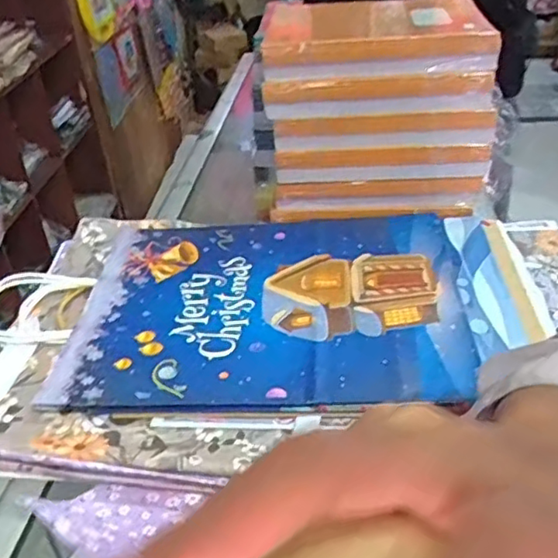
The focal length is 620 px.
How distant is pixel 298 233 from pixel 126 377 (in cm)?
24.4

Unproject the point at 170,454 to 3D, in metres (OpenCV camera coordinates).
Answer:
(-0.072, 0.118, 0.413)

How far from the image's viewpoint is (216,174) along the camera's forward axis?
1.83 metres

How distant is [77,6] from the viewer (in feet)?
6.59

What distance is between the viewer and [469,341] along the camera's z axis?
1.581 feet

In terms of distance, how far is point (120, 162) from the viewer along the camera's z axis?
2.39 meters

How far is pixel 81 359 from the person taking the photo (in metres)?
0.49

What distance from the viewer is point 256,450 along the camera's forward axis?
1.379 feet

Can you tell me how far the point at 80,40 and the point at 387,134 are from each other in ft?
5.62

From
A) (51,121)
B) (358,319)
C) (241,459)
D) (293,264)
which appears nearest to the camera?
(241,459)

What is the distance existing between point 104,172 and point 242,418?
2073mm

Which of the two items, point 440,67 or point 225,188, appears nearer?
point 440,67

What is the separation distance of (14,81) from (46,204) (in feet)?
1.38

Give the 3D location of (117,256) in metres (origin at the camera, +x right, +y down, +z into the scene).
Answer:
(-0.162, -0.023, 0.619)

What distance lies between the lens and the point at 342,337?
1.624 feet

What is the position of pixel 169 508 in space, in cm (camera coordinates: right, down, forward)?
(-7.0, 14.7, 39.5)

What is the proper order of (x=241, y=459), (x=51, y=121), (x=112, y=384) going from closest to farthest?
(x=241, y=459), (x=112, y=384), (x=51, y=121)

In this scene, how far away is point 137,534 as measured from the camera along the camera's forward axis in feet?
1.22

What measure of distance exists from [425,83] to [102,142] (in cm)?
190.1

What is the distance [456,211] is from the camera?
0.64 metres

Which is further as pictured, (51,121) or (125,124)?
(125,124)

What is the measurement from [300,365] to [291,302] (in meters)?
0.09

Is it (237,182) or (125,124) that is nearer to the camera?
(237,182)
